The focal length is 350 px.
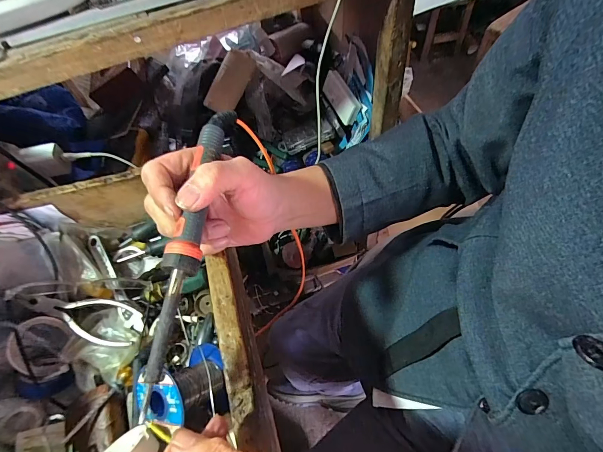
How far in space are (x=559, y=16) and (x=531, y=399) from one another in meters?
0.26

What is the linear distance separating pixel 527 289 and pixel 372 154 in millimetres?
186

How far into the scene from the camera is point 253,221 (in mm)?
303

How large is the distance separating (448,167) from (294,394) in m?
0.68

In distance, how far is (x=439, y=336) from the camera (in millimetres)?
373

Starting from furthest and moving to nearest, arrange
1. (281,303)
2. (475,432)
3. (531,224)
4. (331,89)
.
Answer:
(281,303)
(331,89)
(475,432)
(531,224)

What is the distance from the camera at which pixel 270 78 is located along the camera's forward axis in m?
0.71

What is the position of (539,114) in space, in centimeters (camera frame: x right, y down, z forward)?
(14.4, -6.7, 21.8)

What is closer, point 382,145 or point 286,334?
point 382,145

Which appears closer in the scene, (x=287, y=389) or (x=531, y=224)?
(x=531, y=224)

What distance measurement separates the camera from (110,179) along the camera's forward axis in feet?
1.24

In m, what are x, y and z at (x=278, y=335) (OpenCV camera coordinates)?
(-0.038, 0.176, 0.549)

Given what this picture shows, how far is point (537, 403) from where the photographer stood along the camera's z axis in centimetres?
26.7

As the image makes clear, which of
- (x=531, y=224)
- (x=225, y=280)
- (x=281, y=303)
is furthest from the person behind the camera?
(x=281, y=303)

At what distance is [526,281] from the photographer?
24.0cm

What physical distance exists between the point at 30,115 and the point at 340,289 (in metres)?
0.61

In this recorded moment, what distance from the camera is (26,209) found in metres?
0.37

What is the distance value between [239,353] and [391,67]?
1.488ft

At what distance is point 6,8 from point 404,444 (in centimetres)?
62.5

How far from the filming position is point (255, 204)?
11.14 inches

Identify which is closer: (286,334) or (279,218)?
(279,218)

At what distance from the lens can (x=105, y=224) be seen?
1.365ft

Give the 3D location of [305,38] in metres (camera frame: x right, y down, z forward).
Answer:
(0.008, -0.404, 0.761)
